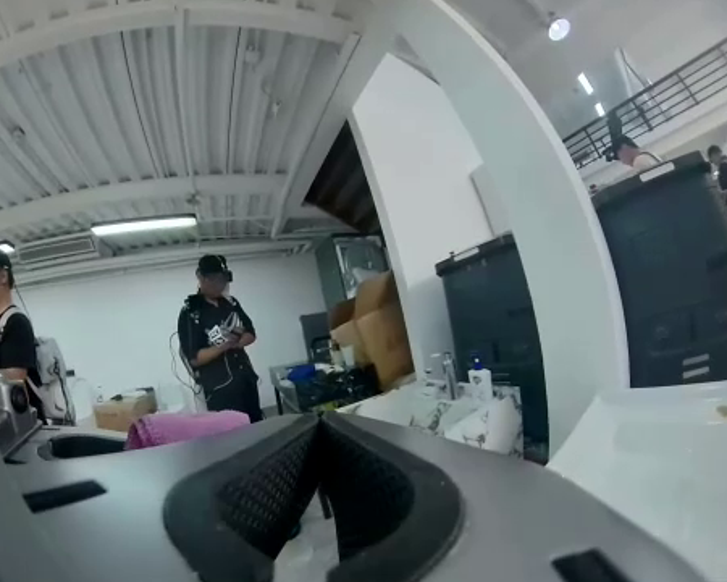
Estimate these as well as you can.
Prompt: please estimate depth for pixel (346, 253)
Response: 2.33 meters

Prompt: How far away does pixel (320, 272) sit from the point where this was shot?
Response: 2.61 meters

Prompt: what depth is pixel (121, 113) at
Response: 1.02 meters

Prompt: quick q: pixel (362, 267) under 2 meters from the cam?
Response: no

